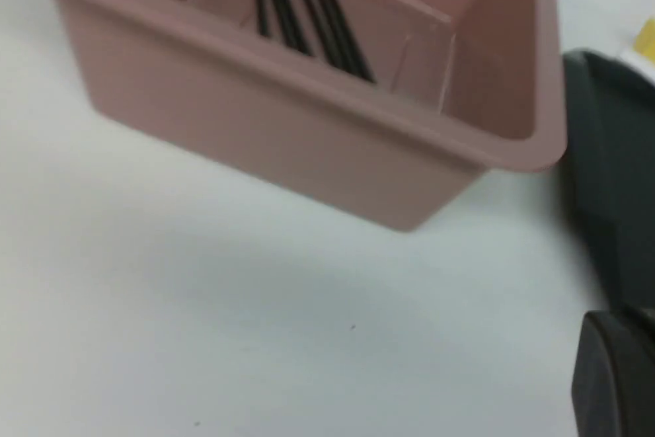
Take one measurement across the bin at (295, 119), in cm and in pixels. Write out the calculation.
Real span ≈ 20.2 cm
Opposite edges: (88, 96), (563, 96)
Apparent span = 563 − 88 = 475 px
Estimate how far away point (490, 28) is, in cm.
38.2
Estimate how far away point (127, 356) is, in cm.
20.7
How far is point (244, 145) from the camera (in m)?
0.251
